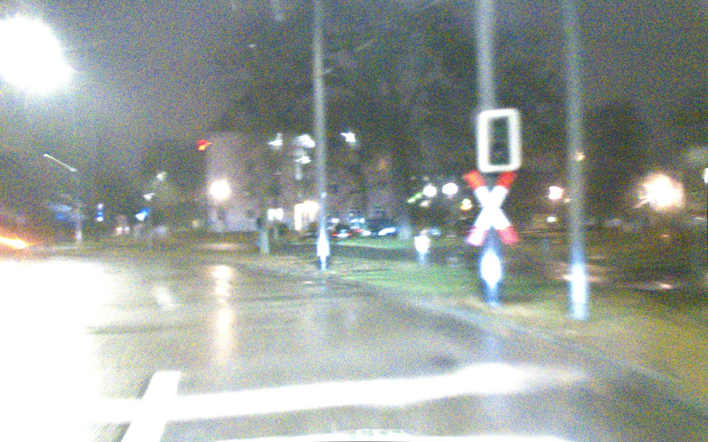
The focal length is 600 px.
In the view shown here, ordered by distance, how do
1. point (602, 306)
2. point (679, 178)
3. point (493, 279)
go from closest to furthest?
point (602, 306) → point (679, 178) → point (493, 279)

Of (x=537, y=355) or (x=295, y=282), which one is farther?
(x=295, y=282)

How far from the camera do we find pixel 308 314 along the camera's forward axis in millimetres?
9958

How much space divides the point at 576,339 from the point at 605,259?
14516mm

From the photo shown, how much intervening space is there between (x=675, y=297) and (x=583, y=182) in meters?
3.64

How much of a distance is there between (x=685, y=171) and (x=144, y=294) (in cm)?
1212

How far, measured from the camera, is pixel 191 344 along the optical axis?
7557mm

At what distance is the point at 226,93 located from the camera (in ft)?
73.4

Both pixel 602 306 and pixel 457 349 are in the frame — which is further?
pixel 602 306

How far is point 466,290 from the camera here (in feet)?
41.1

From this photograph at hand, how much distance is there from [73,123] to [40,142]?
210 cm

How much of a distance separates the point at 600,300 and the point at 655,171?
4.54 m

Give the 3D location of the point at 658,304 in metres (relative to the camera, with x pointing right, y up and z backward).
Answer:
(4.83, -1.35, -9.65)

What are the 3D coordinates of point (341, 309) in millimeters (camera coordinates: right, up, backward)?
(-316, -1524, -10297)

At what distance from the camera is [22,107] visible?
3537 centimetres

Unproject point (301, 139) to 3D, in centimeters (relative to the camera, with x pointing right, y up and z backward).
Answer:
(-230, 290, -2333)

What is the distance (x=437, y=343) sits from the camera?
740 centimetres

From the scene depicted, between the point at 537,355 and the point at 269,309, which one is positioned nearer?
the point at 537,355

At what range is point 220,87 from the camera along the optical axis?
84.0 ft

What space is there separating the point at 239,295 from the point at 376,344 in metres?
5.70

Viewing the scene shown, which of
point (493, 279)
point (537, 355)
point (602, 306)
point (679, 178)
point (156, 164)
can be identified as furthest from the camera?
point (156, 164)

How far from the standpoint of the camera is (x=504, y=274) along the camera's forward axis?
15.9 meters

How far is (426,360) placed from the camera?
664cm
